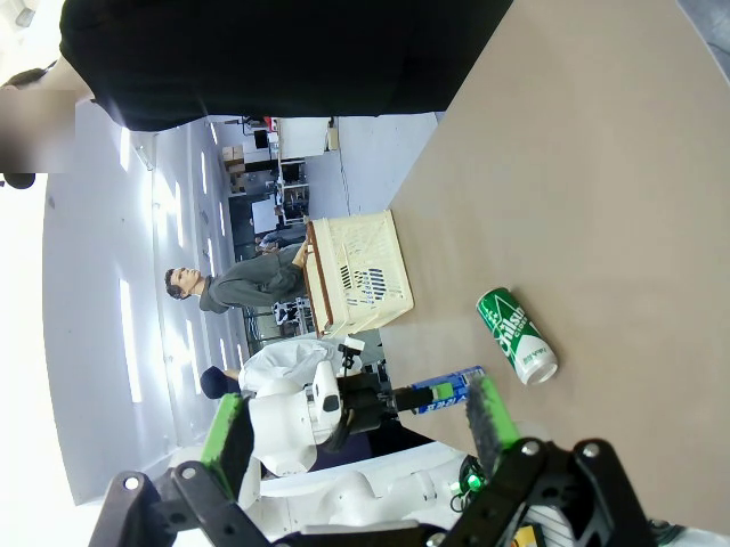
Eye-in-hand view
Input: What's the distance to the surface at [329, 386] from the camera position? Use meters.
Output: It's 0.578 m away.
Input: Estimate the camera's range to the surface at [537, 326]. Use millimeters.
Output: It's roughly 490 mm from the lens.
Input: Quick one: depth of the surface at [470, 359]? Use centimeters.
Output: It's roughly 69.8 cm from the lens.
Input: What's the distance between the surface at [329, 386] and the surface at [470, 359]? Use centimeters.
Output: Somewhere around 26.8 cm.
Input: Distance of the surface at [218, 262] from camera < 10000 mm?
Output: Yes
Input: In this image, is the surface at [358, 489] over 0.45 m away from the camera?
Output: Yes
